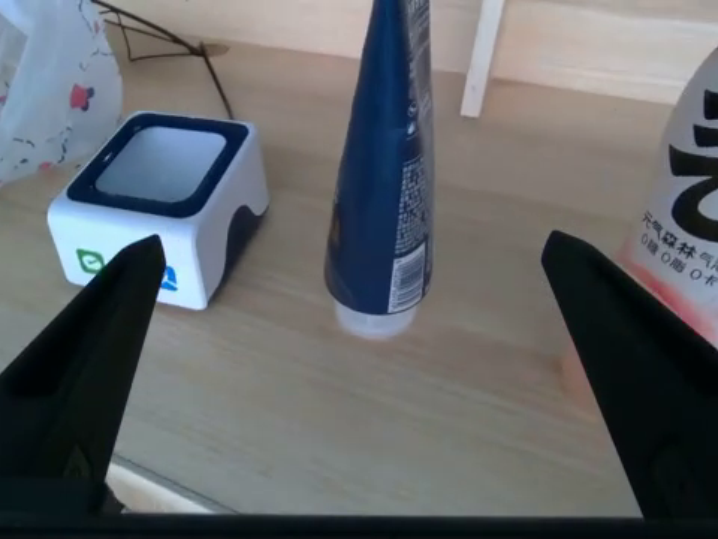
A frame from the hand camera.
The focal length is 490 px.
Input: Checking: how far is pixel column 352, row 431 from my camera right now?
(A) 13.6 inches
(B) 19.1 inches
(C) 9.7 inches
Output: (C)
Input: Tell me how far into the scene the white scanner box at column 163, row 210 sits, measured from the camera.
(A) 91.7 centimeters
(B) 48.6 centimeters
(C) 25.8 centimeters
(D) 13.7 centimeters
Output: (C)
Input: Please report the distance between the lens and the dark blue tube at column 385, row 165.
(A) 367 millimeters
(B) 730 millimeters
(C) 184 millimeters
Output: (C)
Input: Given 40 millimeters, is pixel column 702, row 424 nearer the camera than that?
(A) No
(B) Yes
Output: (A)
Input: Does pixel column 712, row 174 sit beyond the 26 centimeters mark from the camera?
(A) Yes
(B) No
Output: (B)
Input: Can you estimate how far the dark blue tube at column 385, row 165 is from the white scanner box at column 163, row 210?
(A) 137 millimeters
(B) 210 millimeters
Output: (A)
